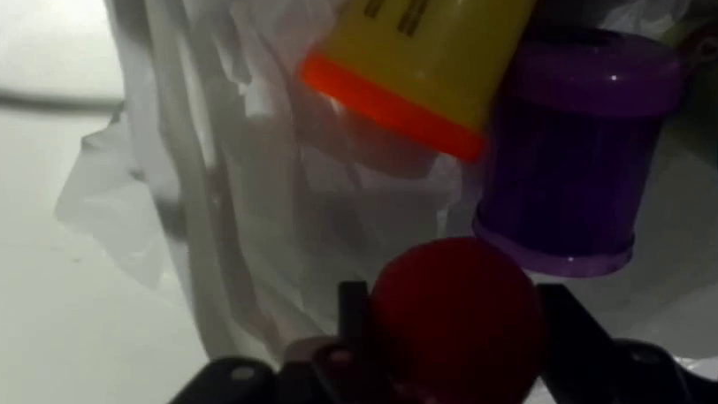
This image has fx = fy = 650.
(1) Less than 0.07 metres between the lens and the red ball at [458, 331]?
Solution: No.
(2) closer one? point [317, 163] / point [537, 354]
Solution: Point [537, 354].
(3) At what distance from the camera does point [86, 345] appear?
Solution: ~0.220 metres.
(4) What's the depth to the purple container at [568, 163]?
Solution: ~0.166 metres.
(5) nearer the camera? point [95, 131] or point [546, 376]
Solution: Point [546, 376].
